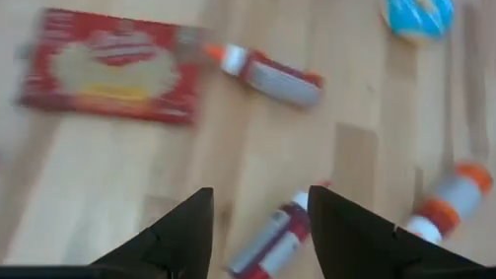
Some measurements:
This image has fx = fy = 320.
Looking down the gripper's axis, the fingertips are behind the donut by 0.297 m.
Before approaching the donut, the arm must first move 0.197 m to the right and 0.079 m up.
